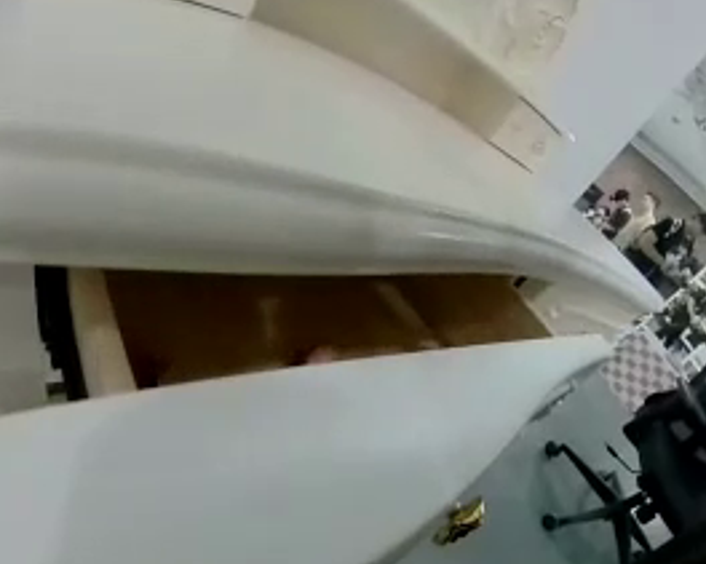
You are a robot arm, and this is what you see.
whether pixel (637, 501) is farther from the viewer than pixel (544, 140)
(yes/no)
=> Yes
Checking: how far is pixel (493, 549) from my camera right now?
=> Depth: 985 millimeters.
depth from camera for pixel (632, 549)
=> About 1154 millimeters from the camera.
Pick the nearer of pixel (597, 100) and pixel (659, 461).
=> Pixel (597, 100) is nearer the lens.
